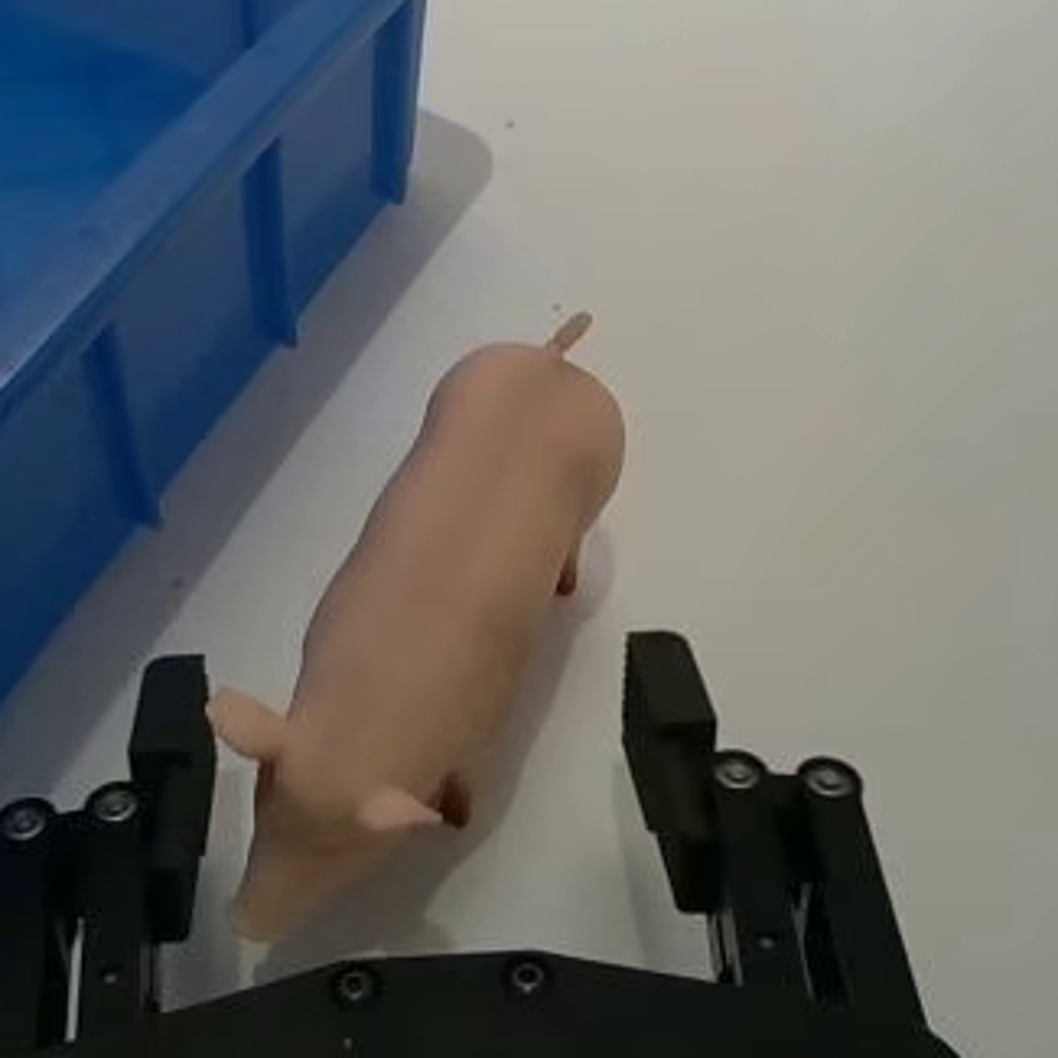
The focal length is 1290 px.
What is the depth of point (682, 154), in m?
0.286
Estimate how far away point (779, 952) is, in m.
0.124
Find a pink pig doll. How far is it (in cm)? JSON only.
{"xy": [473, 542], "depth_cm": 16.0}
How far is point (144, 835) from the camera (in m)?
0.145
